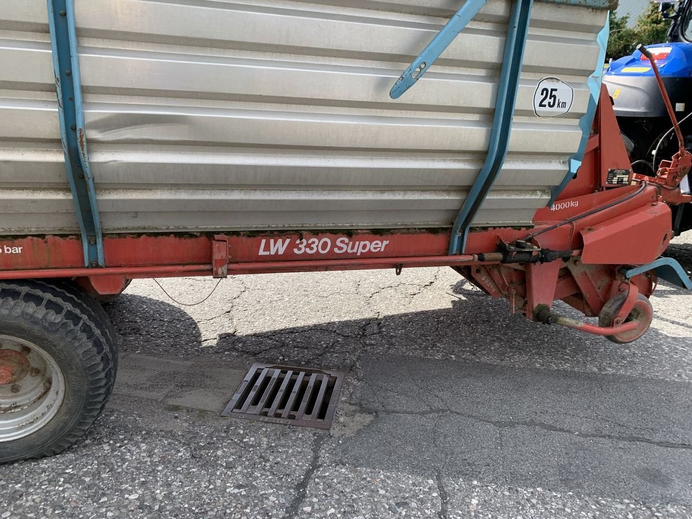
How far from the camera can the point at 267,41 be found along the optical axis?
7.14 ft

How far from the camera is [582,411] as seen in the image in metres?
3.17

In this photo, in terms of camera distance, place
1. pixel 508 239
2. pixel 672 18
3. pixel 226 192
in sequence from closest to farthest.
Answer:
pixel 226 192
pixel 508 239
pixel 672 18

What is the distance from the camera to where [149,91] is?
6.98 feet

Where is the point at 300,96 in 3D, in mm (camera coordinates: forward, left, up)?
(2289, 208, 738)

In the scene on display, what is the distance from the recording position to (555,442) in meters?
2.85

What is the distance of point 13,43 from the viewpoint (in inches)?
76.4

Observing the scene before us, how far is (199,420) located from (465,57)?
2395 mm

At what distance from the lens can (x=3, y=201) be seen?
86.1 inches

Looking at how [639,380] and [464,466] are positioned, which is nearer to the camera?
[464,466]

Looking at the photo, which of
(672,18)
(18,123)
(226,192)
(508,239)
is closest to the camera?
(18,123)

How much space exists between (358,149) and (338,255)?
65cm

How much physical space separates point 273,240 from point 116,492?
140 centimetres

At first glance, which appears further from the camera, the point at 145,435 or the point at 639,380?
the point at 639,380

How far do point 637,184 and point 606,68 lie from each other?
2957 millimetres

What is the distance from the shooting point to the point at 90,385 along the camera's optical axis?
2.49 metres

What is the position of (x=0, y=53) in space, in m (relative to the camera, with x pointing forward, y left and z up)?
(1.92, 1.31, 0.78)

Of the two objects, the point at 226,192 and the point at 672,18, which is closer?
the point at 226,192

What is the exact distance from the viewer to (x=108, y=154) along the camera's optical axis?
218 centimetres

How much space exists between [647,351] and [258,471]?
10.5ft

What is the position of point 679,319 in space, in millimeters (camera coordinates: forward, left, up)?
(4625, -3047, -551)

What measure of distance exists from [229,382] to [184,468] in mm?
845

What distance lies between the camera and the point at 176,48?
6.94ft
